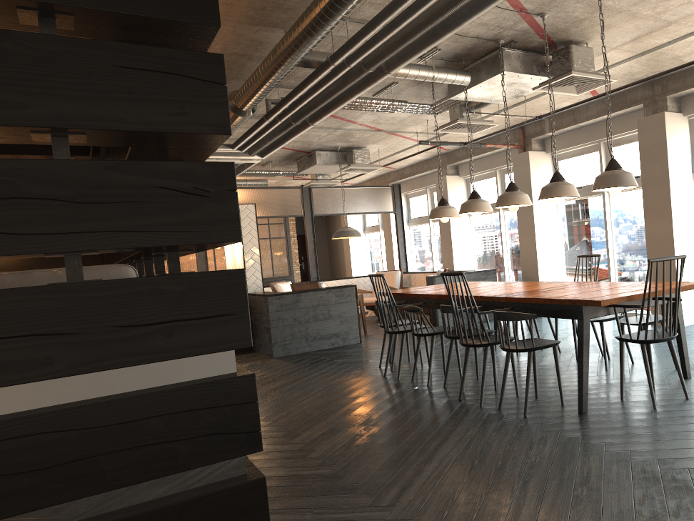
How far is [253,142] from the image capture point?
8.06 metres

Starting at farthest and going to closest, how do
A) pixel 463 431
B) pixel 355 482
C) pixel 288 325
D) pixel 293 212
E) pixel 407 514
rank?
pixel 293 212 > pixel 288 325 > pixel 463 431 > pixel 355 482 > pixel 407 514

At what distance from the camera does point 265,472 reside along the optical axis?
149 inches

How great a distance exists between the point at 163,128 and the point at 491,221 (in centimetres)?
949

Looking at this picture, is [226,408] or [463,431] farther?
[463,431]

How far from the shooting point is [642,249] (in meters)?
7.61

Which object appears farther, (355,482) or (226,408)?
(355,482)

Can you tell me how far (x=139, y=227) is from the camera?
228 cm

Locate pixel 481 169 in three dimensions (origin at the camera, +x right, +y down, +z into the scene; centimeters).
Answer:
(246, -173, 1109)

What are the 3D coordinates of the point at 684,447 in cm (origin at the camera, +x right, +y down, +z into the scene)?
(180, 104, 289)

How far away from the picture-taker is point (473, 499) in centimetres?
280

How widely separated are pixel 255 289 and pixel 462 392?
5264 millimetres

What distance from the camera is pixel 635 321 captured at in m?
4.57

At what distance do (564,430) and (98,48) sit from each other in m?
3.00

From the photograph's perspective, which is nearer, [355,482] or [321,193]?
[355,482]

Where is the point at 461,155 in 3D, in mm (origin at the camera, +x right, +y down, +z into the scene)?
(2104, -2002, 11233)

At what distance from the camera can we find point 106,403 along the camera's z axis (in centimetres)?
224

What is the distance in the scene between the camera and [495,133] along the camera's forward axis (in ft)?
26.5

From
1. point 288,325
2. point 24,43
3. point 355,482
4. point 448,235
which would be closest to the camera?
point 24,43

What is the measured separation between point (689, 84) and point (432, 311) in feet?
16.3

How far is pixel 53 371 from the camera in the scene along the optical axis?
2.20 meters

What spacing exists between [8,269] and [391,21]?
15.3 feet

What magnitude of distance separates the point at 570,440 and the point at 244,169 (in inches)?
307
